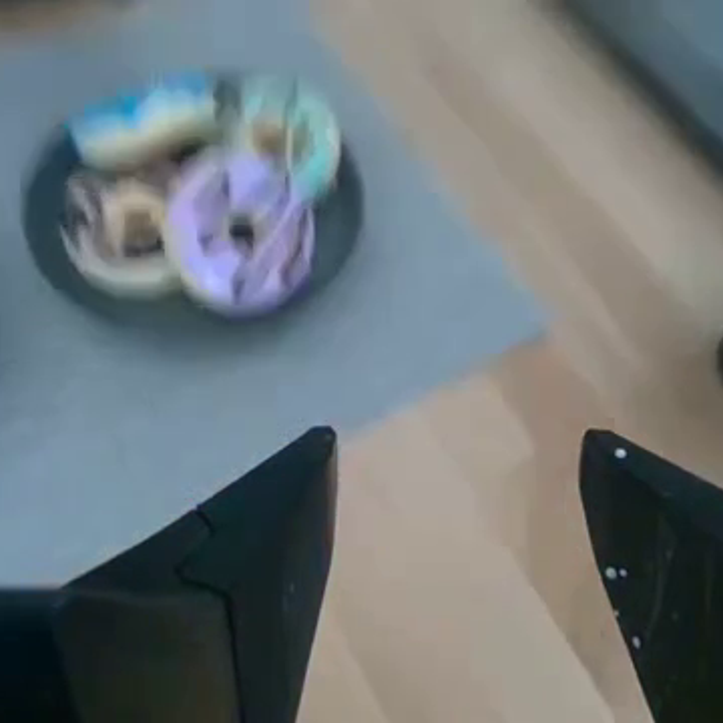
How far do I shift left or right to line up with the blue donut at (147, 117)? left by 152 mm
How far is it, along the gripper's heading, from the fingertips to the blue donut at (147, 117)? 280 mm
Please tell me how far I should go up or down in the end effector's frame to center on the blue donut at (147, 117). up by 53 mm
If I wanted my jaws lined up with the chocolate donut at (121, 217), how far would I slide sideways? left by 168 mm
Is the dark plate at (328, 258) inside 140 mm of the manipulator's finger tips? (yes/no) no
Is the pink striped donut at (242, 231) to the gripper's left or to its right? left
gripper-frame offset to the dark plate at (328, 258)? left by 58 mm / down by 27 mm / forward by 294 mm
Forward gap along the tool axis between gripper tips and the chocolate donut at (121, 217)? 267 mm
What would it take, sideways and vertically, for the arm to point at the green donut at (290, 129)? left by 82 mm / up by 46 mm
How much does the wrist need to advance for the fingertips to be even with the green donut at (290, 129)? 323 mm
